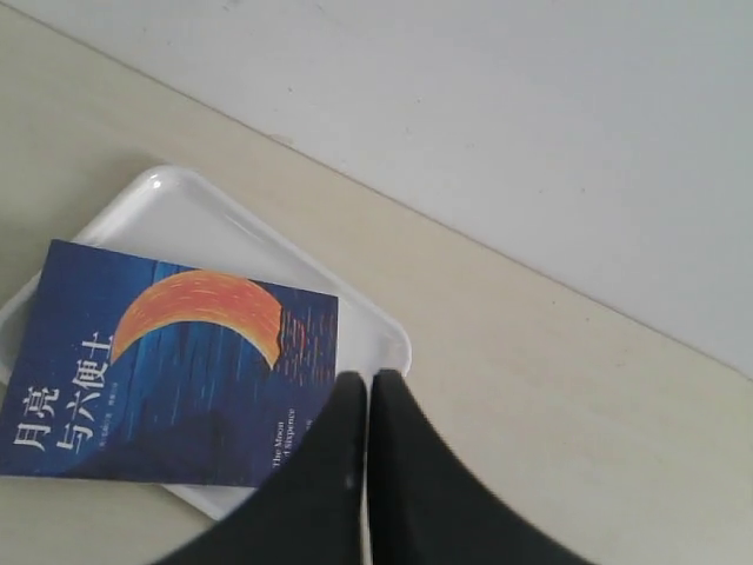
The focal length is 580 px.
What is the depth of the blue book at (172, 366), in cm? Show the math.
Actual size ≈ 14.4 cm
Edge pixels: (150, 481), (192, 269)
Size in pixels = sqrt((192 - 150)^2 + (481 - 269)^2) = 216 px
Distance = focal length * actual size / size in pixels = 580 * 14.4 / 216 = 38.7 cm
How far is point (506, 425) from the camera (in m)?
0.508
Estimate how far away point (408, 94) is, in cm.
43.4
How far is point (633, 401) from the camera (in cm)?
57.8
